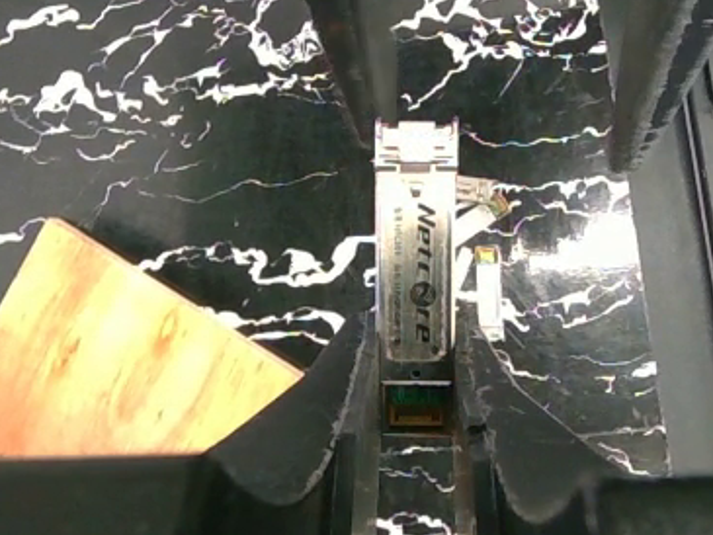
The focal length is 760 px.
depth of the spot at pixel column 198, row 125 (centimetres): 49.4
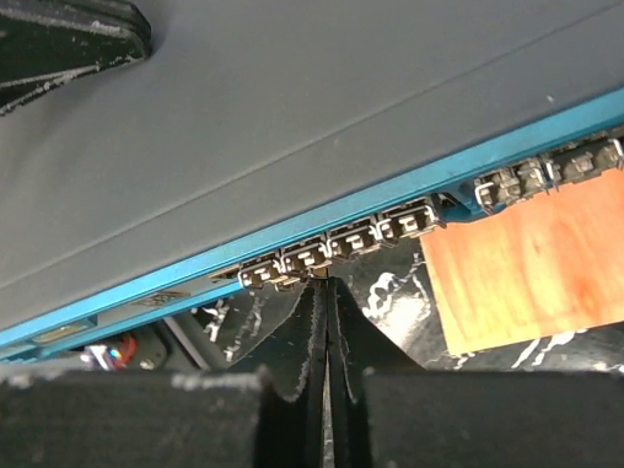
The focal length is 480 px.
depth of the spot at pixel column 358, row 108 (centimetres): 11.1
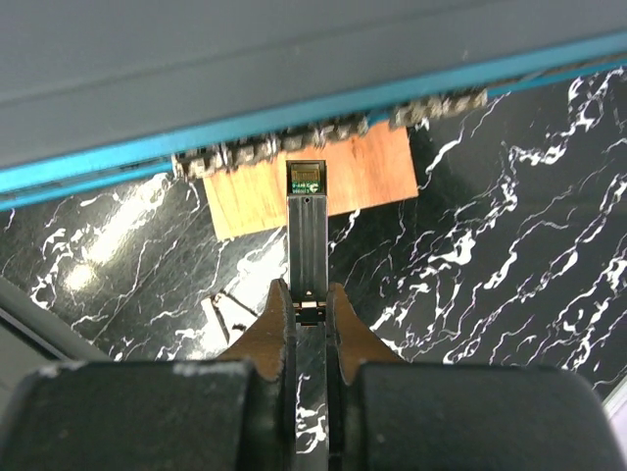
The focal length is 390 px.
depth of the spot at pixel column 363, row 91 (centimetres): 10.3
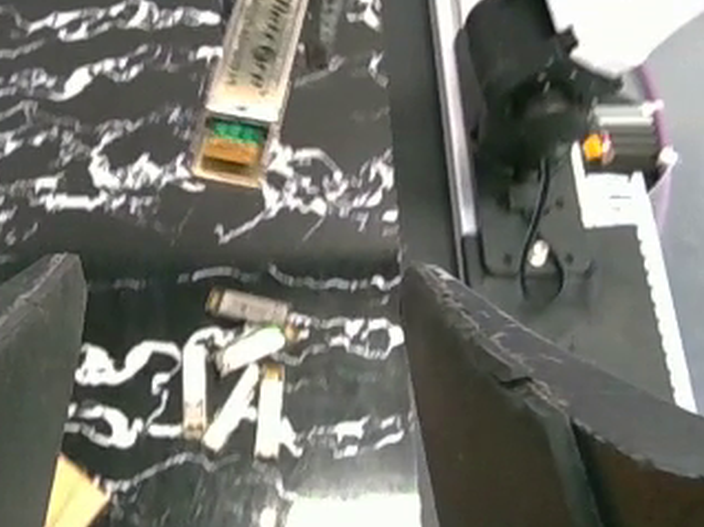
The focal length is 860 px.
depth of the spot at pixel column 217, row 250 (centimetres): 58.1
